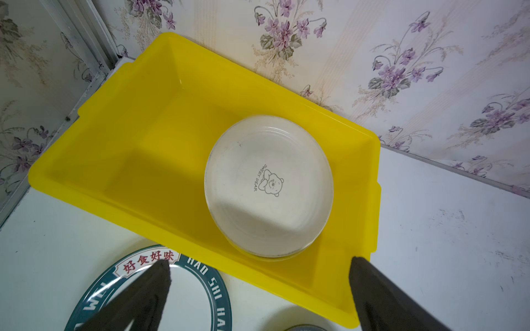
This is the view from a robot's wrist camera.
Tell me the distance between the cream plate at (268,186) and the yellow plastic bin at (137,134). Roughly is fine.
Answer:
My estimate is 0.22 m.
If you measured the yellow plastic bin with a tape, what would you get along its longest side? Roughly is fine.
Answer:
Best guess, 0.38 m.
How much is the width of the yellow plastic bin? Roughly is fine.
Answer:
Close to 0.24 m.
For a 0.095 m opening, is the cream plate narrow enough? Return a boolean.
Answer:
False
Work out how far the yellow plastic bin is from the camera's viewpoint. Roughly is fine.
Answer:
The yellow plastic bin sits about 0.29 m away.
